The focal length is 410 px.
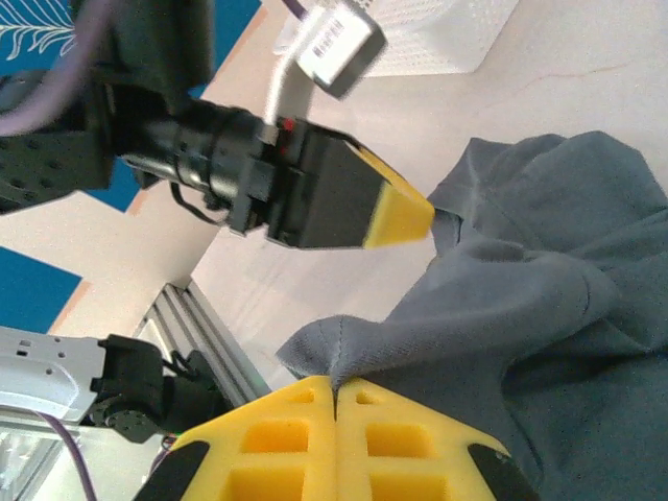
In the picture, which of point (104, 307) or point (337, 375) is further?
point (104, 307)

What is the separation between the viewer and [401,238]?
215 mm

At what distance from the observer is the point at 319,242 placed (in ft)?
0.693

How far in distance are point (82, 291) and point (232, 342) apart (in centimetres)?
30.8

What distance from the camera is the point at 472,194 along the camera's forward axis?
33.3 cm

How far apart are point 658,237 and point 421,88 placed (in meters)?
0.348

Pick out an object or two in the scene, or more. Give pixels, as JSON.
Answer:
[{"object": "t-shirt", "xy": [543, 313]}]

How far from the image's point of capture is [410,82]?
0.518 meters

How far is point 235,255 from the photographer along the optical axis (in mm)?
621

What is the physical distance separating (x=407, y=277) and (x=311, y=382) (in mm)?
310

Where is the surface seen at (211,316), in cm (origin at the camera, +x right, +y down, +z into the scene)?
(-17.4, 9.5, 59.0)

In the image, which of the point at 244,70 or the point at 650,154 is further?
the point at 244,70

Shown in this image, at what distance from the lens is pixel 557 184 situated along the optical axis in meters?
0.280

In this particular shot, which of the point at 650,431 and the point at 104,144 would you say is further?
the point at 104,144

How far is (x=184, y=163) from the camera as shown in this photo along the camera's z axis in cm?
24.0

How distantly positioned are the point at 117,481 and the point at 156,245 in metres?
0.355

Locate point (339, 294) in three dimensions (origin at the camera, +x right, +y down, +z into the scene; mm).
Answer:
(8, 47, 436)

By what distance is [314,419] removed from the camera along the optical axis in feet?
0.234
